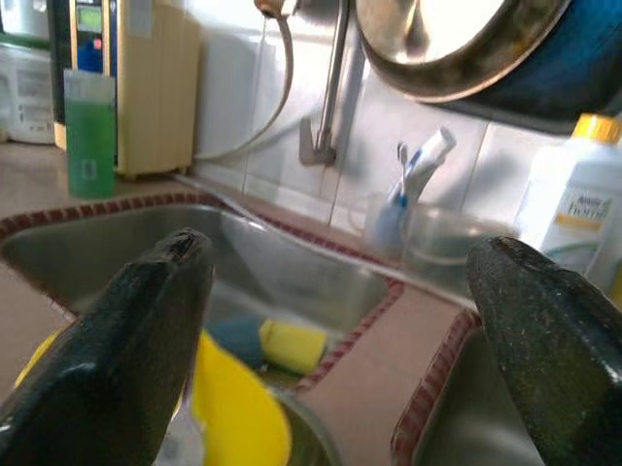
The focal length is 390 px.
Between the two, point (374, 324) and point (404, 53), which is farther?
point (404, 53)

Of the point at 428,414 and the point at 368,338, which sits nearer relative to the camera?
the point at 428,414

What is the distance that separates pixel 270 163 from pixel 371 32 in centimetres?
28.4

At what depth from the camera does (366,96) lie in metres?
0.588

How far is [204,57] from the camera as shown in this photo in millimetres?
738

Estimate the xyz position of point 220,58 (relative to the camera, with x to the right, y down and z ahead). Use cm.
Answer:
(-16.9, -31.1, 71.9)

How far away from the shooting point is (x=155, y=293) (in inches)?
2.64

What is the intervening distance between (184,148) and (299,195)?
249 mm

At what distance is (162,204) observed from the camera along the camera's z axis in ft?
2.102

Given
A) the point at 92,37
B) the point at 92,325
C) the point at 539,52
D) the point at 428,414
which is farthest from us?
the point at 92,37

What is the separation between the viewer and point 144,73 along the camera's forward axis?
24.40 inches

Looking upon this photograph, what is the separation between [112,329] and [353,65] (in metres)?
0.599

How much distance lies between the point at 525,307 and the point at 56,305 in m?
0.370

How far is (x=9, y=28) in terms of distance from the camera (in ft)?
2.469

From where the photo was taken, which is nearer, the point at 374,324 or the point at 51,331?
the point at 51,331

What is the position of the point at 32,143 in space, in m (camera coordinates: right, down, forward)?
(-0.572, -0.171, 0.795)

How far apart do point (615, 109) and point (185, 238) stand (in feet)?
1.666

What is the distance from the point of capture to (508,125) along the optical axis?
501 millimetres

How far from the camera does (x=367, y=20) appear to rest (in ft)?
1.671

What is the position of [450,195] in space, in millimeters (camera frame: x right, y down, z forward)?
(196, -44, 551)

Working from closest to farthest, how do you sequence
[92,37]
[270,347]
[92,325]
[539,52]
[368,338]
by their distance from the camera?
[92,325] < [368,338] < [539,52] < [270,347] < [92,37]

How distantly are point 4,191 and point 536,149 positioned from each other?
718 mm

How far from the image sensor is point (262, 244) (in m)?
0.628
